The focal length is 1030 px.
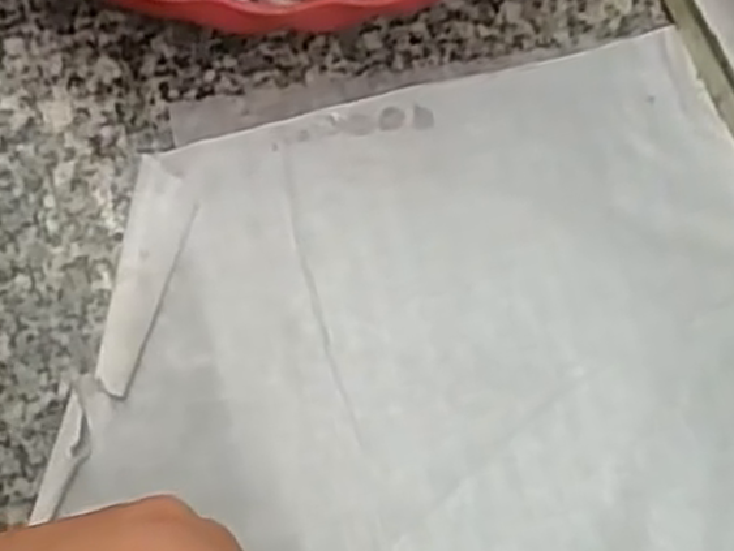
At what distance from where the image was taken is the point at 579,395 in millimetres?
292

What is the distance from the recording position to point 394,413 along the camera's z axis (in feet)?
0.937

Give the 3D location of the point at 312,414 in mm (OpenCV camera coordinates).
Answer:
(-15, 38, 282)

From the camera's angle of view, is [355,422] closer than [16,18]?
Yes

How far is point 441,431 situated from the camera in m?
0.285

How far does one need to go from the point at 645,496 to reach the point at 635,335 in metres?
0.047

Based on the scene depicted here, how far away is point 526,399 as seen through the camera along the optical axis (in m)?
0.291

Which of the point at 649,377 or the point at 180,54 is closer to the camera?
the point at 649,377

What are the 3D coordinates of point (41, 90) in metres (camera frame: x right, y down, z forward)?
(-0.101, -0.057, 0.319)

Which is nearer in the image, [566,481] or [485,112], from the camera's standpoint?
[566,481]

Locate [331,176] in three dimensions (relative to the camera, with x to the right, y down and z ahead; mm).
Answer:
(-11, -29, 311)

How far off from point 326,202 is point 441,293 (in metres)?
0.044

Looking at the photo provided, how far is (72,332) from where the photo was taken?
0.952ft

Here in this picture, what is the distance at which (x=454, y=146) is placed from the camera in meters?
0.318

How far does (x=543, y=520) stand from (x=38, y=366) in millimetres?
146

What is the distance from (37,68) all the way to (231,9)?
0.256 feet

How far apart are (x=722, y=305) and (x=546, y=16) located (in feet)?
0.360

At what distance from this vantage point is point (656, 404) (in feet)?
0.959

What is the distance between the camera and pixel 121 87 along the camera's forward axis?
321mm

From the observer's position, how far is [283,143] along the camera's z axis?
312 millimetres

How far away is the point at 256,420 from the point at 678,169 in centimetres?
15.1
